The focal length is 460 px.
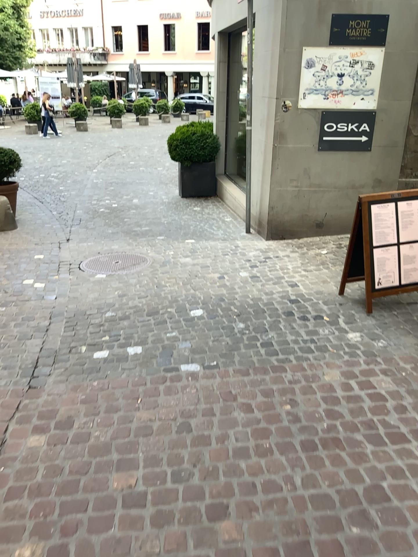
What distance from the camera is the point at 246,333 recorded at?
10.4ft

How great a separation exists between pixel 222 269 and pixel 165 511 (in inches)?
109

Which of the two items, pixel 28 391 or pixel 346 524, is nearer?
pixel 346 524

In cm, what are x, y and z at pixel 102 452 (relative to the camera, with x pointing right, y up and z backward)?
(-48, -81, -210)

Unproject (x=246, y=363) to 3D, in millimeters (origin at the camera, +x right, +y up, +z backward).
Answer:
(228, -547, -2793)

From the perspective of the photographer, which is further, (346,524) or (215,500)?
(215,500)

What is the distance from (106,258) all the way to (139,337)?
1801mm

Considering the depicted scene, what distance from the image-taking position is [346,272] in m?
3.62

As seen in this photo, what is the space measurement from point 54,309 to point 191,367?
4.64 feet

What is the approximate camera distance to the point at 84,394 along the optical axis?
2539 millimetres

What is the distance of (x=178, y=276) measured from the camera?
13.9 ft

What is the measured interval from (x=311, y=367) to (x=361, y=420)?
1.64ft

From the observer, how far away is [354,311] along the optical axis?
344 centimetres

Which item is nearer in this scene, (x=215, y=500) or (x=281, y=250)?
(x=215, y=500)

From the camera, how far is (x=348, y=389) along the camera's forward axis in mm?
2477

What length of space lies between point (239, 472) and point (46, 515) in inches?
30.7

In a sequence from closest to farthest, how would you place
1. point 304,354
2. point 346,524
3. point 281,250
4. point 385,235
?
1. point 346,524
2. point 304,354
3. point 385,235
4. point 281,250

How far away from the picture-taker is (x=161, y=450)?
210 centimetres

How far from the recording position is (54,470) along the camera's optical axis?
2006 mm

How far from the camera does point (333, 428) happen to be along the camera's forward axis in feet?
7.20

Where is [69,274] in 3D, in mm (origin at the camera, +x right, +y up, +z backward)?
(-1299, -17, -4359)

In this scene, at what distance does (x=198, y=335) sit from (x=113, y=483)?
4.45 ft

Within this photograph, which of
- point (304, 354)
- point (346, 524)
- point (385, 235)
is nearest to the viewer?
point (346, 524)
